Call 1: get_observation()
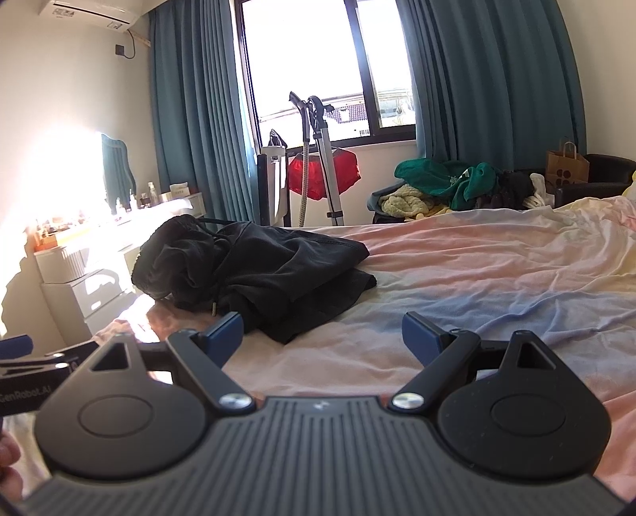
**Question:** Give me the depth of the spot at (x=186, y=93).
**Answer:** The range from the camera to the spot at (x=186, y=93) is 5.9 ft.

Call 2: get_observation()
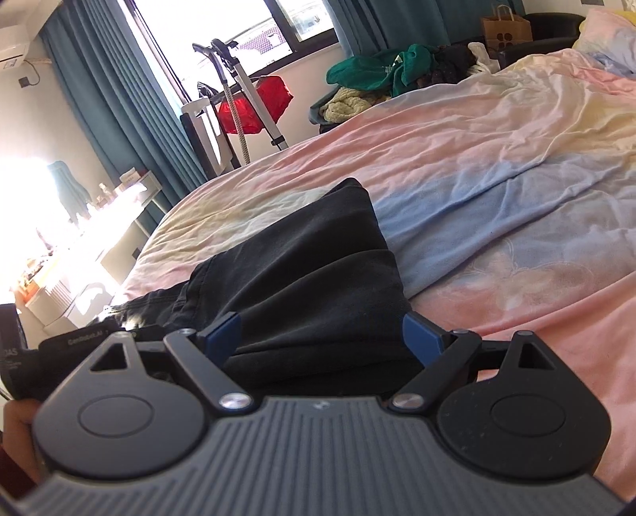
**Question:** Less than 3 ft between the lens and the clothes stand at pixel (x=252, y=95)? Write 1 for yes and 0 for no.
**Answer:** 0

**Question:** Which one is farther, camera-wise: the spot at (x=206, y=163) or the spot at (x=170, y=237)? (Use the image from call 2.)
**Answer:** Between the spot at (x=206, y=163) and the spot at (x=170, y=237), the one lying at greater depth is the spot at (x=206, y=163).

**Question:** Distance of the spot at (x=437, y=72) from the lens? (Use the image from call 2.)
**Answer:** Relative to the camera, the spot at (x=437, y=72) sits at a depth of 3.6 ft.

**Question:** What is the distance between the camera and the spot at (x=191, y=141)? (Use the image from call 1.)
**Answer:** The spot at (x=191, y=141) sits 6.3 ft from the camera.

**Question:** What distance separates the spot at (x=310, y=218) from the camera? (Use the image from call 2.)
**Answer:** The camera depth at the spot at (x=310, y=218) is 1.0 ft.

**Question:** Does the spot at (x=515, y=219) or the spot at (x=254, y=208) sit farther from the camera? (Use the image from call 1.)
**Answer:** Out of the spot at (x=515, y=219) and the spot at (x=254, y=208), the one further from the camera is the spot at (x=254, y=208).

